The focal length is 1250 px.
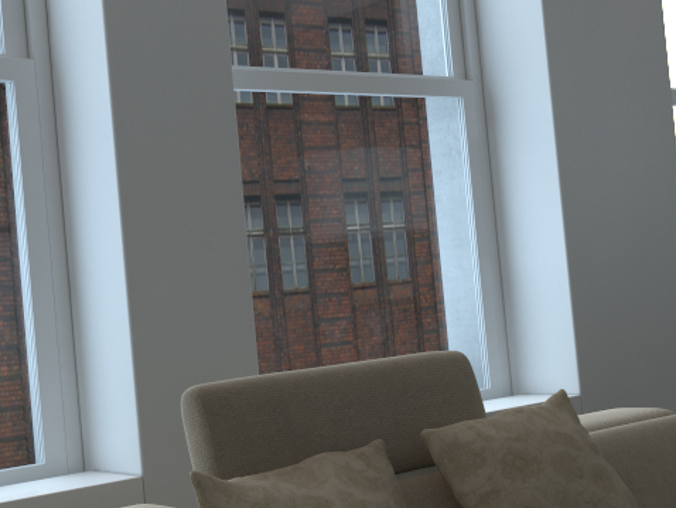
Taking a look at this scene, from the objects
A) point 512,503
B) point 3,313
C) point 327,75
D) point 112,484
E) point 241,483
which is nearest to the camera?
point 241,483

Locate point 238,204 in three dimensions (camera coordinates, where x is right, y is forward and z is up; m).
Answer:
(-0.28, 3.55, 0.14)

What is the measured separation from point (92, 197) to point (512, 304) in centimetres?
180

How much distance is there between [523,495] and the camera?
107 inches

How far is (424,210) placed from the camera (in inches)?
175

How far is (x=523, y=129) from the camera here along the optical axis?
4.53m

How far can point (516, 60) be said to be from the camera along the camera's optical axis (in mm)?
4534

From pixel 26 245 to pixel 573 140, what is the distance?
2.00 meters

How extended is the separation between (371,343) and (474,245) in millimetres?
613

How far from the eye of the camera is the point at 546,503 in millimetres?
2730

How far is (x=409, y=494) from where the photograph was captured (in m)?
2.76

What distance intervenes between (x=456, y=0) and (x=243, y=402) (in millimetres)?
2480

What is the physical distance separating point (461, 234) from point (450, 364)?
1.59 meters

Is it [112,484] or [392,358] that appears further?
[112,484]

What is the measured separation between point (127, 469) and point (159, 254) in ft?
1.90

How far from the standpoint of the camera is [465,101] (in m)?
4.61

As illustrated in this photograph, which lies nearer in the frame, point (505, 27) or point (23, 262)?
point (23, 262)

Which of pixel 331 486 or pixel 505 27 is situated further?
pixel 505 27

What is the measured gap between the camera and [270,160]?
4.05m

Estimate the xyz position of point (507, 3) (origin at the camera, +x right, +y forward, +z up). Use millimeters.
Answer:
(615, 4557, 911)

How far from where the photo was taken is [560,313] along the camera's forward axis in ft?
14.5

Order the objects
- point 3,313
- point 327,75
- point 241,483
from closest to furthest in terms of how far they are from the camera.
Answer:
point 241,483
point 3,313
point 327,75

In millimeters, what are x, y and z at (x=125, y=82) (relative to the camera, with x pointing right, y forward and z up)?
(-570, 3355, 458)
